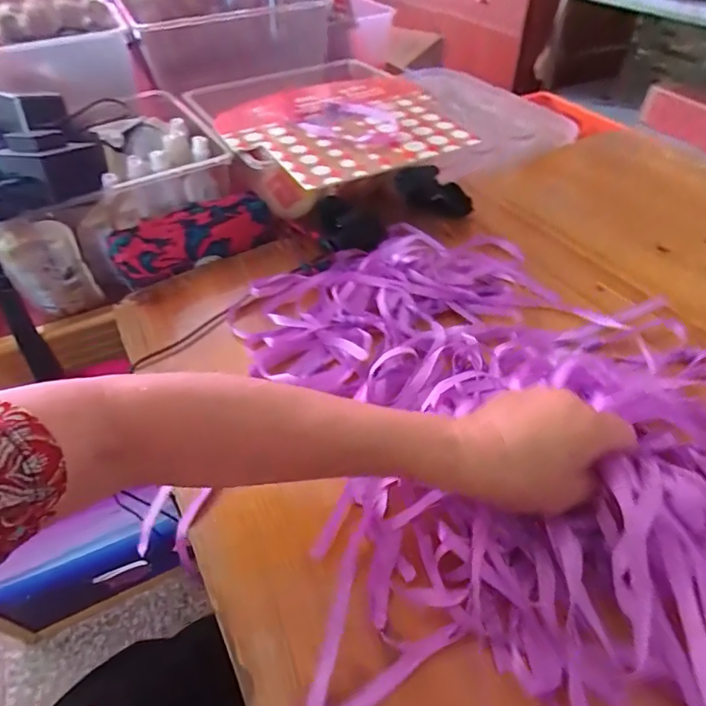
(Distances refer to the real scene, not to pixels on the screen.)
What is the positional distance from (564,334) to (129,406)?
375 mm

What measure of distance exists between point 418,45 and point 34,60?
48.98 inches

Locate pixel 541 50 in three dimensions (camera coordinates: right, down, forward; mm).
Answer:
(717, -1154, 1809)

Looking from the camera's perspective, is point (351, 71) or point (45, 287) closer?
point (45, 287)

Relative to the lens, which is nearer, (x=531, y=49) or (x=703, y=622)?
(x=703, y=622)

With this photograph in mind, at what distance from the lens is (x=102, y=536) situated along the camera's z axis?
0.83 metres

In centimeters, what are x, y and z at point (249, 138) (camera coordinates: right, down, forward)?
(-12.3, -25.4, 56.4)

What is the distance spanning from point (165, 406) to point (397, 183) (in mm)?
471

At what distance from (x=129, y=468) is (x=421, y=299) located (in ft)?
1.03

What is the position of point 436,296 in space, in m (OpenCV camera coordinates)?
(0.084, -0.058, 0.483)

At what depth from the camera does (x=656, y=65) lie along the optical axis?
1.79 m

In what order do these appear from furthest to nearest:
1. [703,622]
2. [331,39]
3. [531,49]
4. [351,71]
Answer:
[531,49] → [331,39] → [351,71] → [703,622]

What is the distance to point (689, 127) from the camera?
1.44 metres

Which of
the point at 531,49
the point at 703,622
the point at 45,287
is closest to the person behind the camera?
the point at 703,622

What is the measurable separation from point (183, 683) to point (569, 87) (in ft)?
7.38

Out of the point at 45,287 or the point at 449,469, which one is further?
the point at 45,287

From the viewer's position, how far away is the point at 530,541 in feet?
1.02

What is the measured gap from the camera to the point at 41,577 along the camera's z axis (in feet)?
2.75

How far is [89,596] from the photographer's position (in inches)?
37.12

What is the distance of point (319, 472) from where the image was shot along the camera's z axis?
28.4cm

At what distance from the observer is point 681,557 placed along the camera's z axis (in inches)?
10.24

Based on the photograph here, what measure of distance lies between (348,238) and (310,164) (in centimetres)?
9.3

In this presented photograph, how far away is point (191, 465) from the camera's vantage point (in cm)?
27.4
